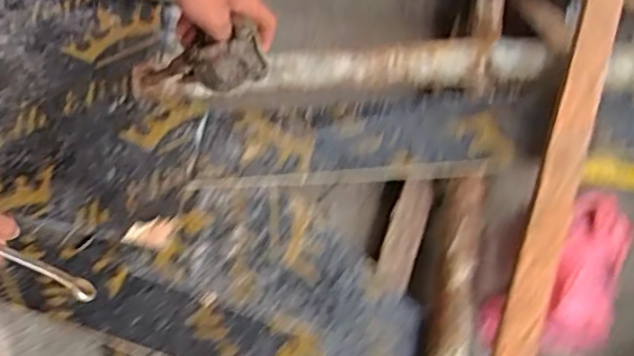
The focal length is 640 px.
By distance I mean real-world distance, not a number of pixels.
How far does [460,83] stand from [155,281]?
0.494 metres

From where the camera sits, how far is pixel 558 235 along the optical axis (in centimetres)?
81.5

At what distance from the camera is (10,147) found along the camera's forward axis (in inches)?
33.32

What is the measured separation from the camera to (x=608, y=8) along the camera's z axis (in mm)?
829

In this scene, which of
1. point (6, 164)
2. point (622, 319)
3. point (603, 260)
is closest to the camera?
point (6, 164)

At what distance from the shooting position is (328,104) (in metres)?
0.949

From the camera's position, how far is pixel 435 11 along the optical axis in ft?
3.396

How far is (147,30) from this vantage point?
0.965 meters

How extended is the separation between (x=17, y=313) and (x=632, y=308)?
90.0 centimetres

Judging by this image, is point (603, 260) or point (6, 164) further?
point (603, 260)

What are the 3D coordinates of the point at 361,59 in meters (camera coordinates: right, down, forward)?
(0.058, -0.156, 0.861)

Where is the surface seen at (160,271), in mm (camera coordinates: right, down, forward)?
(-214, 127, 865)

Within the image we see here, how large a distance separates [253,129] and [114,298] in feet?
0.999

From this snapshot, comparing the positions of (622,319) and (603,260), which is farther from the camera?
(622,319)

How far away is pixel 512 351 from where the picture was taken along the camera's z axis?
2.624 ft

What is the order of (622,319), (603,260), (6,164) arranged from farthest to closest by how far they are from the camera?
1. (622,319)
2. (603,260)
3. (6,164)

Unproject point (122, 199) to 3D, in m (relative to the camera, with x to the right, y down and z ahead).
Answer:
(-0.257, 0.028, 0.834)

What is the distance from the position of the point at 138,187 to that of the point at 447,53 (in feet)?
1.479

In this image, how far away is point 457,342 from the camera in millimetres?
791

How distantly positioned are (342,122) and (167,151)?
0.249m

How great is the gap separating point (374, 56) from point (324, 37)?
0.643ft

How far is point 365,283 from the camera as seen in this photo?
0.864 m
